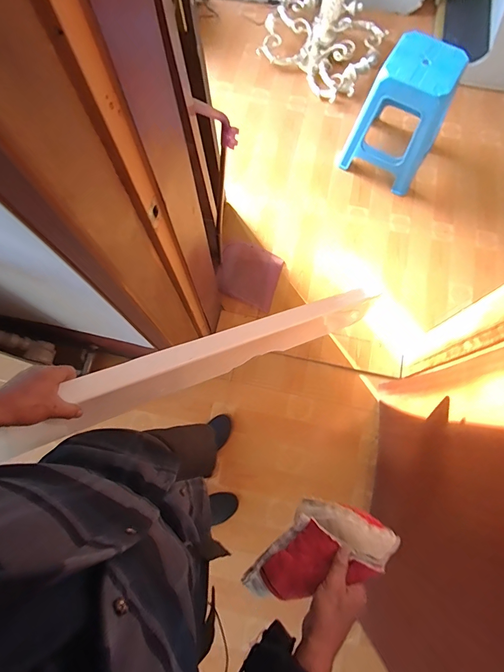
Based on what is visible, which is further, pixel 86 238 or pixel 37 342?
pixel 37 342

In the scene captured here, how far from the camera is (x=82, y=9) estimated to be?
1.239ft

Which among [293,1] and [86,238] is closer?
[86,238]

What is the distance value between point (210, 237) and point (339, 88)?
1.24 metres

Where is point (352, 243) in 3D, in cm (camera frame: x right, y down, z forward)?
(46.4, -42.9, 169.1)

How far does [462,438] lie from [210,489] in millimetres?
942

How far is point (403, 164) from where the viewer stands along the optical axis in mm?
1628

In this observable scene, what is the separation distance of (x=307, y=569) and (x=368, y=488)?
0.94 meters

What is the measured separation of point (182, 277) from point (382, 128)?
1525 mm

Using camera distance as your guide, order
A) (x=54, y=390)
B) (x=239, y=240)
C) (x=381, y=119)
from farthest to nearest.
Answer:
1. (x=381, y=119)
2. (x=239, y=240)
3. (x=54, y=390)

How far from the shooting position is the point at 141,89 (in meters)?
0.54

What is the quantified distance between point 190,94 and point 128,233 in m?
0.43

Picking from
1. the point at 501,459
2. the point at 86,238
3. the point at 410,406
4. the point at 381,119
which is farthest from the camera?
the point at 381,119

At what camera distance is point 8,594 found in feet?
0.60

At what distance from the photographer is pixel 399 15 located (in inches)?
82.64

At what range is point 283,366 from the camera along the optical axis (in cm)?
154.6

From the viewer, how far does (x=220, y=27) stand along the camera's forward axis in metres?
2.02

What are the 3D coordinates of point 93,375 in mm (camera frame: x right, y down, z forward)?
(-262, 66, 605)

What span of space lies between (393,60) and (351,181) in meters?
0.52

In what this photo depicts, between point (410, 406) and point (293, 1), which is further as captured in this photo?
point (293, 1)

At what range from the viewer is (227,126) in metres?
0.96

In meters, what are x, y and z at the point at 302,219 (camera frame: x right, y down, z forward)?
(0.232, -0.529, 1.668)

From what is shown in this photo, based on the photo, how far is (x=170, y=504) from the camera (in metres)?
0.51
